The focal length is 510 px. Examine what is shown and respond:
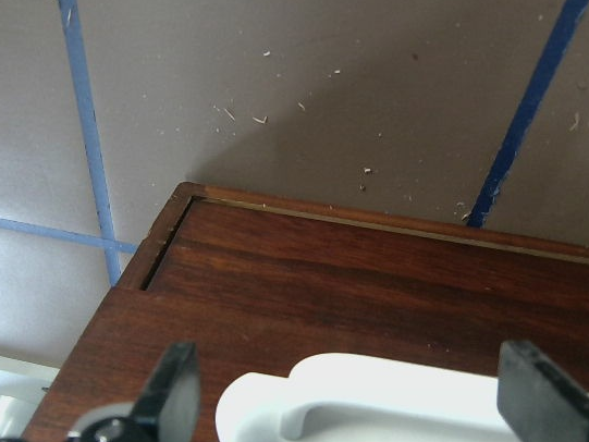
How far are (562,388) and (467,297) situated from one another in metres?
0.155

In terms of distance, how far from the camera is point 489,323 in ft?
0.815

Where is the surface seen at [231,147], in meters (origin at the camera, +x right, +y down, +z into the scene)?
(-0.037, -0.043, 0.301)

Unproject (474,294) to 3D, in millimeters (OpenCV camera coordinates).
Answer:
(94, 38, 263)

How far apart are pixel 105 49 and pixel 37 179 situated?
118 mm

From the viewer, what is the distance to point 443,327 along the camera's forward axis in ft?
0.800

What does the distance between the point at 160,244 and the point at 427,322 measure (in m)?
0.143

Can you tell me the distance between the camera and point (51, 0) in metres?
0.264

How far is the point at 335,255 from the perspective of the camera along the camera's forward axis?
10.99 inches

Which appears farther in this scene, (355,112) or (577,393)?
(355,112)

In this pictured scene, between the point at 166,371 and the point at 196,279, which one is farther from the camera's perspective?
the point at 196,279

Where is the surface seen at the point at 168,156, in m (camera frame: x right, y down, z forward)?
(-0.077, -0.040, 0.314)

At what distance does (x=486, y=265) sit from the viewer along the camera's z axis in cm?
28.2

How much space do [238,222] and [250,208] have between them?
1.6 cm

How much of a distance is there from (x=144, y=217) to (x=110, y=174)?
0.121 ft

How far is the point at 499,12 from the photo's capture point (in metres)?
0.227

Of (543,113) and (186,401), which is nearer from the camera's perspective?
(186,401)

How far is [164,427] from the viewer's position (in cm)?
11.5

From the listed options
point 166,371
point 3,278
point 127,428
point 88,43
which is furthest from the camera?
point 3,278

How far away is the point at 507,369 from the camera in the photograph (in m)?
0.137

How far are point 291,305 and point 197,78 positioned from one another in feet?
0.431

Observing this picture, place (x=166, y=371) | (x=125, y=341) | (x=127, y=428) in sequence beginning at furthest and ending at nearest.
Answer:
(x=125, y=341), (x=166, y=371), (x=127, y=428)

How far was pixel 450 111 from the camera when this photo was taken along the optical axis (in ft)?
0.858
